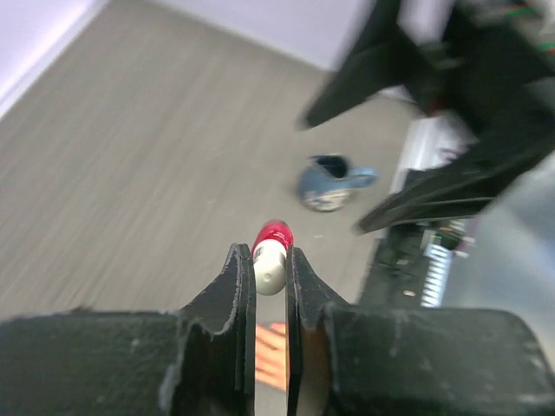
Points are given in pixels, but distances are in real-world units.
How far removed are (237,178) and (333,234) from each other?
0.20m

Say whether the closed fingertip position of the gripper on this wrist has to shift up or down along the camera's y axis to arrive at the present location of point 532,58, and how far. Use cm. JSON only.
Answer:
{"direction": "up", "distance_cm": 8.4}

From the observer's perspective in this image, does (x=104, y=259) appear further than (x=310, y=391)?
Yes

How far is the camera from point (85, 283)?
518mm

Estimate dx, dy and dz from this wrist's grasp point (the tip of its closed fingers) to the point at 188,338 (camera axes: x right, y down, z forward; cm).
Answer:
(-0.7, -0.3, -10.8)

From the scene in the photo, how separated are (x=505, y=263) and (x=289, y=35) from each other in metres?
0.61

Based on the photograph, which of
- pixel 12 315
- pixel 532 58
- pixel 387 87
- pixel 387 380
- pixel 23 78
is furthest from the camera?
pixel 23 78

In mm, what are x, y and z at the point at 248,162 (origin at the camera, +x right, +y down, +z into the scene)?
(-55, -86, 623)

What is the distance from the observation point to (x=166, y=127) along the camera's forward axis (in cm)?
63.0

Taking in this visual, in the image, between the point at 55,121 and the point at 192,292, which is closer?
the point at 192,292

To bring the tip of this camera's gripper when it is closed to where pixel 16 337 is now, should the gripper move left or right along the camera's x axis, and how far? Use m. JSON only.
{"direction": "left", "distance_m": 0.022}

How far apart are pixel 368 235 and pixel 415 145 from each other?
22.1cm

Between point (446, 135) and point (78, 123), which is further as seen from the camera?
point (446, 135)

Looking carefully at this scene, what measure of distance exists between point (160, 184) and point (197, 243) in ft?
0.41

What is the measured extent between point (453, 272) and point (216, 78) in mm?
578

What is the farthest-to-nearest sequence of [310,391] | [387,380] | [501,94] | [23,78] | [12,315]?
[23,78] → [12,315] → [501,94] → [310,391] → [387,380]

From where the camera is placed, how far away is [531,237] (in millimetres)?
626

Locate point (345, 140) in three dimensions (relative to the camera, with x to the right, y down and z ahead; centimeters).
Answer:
(13.1, -13.4, 66.2)

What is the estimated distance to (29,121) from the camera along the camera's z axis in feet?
1.99

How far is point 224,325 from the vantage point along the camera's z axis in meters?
0.07

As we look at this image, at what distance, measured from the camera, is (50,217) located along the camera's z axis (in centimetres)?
54.9

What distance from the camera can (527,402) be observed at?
2.9 centimetres

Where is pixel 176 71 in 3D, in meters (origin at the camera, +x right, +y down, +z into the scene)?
(-0.204, -0.277, 0.679)

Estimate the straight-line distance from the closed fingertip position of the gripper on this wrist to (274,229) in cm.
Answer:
3.1

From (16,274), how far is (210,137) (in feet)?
1.24

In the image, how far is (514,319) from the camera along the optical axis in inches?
1.35

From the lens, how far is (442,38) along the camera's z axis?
0.20m
